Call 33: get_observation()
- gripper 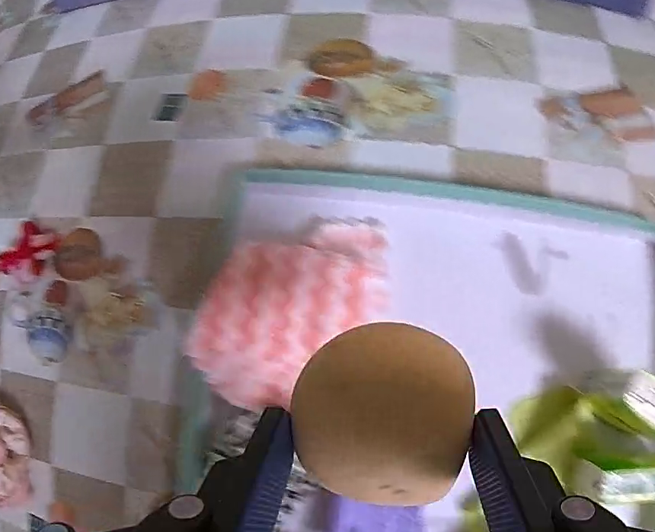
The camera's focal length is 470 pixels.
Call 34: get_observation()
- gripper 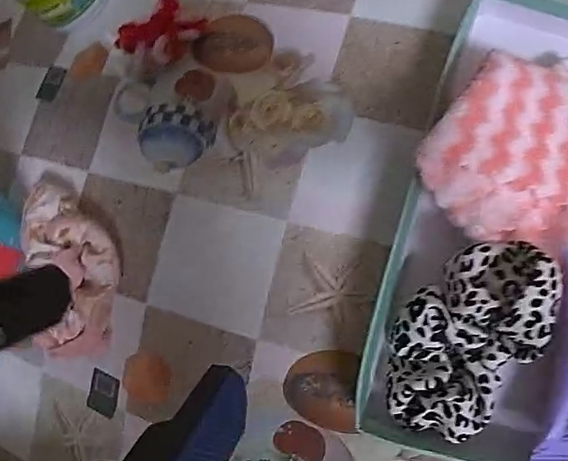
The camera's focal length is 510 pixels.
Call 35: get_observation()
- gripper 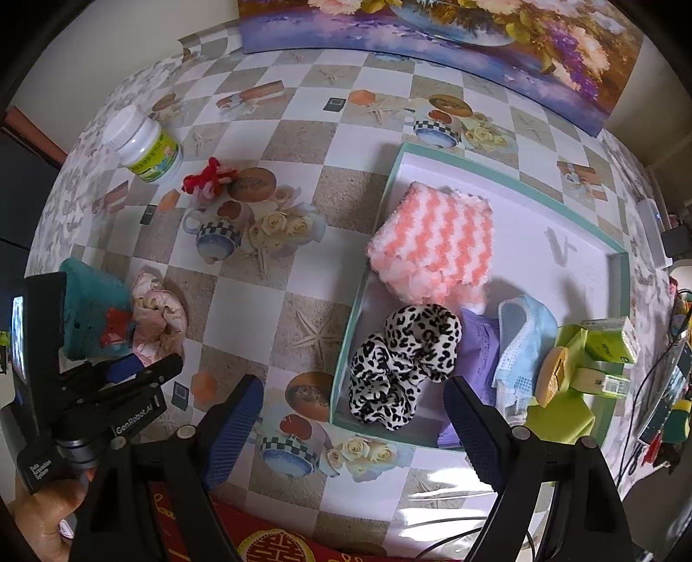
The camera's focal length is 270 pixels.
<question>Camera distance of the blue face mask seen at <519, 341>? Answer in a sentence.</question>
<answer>The distance between the camera and the blue face mask seen at <519, 341> comes out to 16.6 cm.</answer>
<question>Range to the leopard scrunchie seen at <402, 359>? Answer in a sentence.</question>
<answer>The distance between the camera and the leopard scrunchie seen at <402, 359> comes out to 16.9 cm.</answer>
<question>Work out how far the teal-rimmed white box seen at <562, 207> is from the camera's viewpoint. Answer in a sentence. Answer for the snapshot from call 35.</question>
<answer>The teal-rimmed white box seen at <562, 207> is at a depth of 18.8 cm.</answer>
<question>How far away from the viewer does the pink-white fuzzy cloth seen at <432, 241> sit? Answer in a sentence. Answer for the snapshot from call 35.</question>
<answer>In camera coordinates, the pink-white fuzzy cloth seen at <432, 241> has a depth of 17.1 cm.</answer>
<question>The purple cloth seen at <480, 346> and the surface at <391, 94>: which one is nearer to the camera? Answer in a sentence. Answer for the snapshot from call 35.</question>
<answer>Looking at the purple cloth seen at <480, 346> and the surface at <391, 94>, the camera sits closer to the purple cloth seen at <480, 346>.</answer>
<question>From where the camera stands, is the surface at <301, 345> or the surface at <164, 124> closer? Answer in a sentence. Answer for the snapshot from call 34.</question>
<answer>Comparing the surface at <301, 345> and the surface at <164, 124>, the smaller distance from the camera belongs to the surface at <301, 345>.</answer>
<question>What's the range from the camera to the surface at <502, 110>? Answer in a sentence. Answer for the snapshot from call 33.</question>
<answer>The distance between the lens and the surface at <502, 110> is 30.5 cm.</answer>
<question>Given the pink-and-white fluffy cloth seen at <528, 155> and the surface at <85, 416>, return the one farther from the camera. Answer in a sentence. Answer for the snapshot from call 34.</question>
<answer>From the camera's viewpoint, the farther of the pink-and-white fluffy cloth seen at <528, 155> and the surface at <85, 416> is the surface at <85, 416>.</answer>
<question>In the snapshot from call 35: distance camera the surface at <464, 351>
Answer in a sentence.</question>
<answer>The distance from the camera to the surface at <464, 351> is 17.3 cm.</answer>
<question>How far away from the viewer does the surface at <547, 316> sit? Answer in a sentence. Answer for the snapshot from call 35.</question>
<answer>The photo places the surface at <547, 316> at a depth of 17.8 cm.</answer>
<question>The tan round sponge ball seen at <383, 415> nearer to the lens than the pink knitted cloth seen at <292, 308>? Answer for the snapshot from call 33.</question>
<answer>yes</answer>
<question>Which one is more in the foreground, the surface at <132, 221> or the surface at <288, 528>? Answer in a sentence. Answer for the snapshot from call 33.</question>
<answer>Looking at the surface at <132, 221> and the surface at <288, 528>, the camera sits closer to the surface at <288, 528>.</answer>
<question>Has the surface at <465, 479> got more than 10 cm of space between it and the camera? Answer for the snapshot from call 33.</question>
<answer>yes</answer>
